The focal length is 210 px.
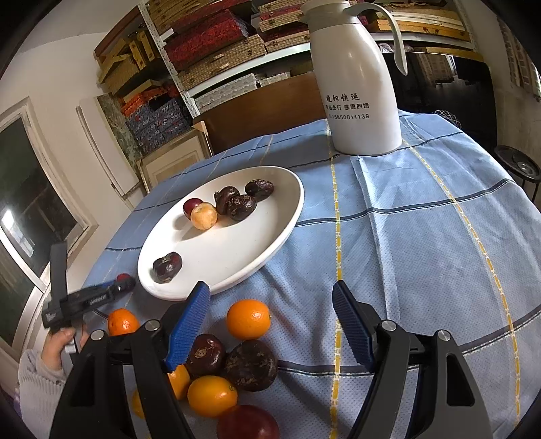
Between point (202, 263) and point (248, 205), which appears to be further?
point (248, 205)

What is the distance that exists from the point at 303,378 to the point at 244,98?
1.214 m

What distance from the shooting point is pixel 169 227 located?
13.28 inches

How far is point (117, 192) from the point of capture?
1.180m

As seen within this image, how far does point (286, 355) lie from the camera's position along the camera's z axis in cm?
14.1

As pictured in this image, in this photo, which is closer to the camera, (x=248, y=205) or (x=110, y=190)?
(x=248, y=205)

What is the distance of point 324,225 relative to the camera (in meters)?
0.236

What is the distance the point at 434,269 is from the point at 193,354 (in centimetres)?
22.3

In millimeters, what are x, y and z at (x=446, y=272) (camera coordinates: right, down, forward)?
(153, 37, 132)

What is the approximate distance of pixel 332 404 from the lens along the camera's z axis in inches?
3.93

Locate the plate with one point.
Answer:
[264, 250]

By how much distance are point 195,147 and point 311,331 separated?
4.101 feet

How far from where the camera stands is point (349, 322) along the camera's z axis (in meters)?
0.087

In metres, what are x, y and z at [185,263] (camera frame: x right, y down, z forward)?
(-0.118, 0.045, 0.266)

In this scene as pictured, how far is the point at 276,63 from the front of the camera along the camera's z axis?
0.914 metres

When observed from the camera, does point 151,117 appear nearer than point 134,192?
Yes

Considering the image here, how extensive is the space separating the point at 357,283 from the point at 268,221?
140 mm

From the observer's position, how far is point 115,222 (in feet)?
3.792
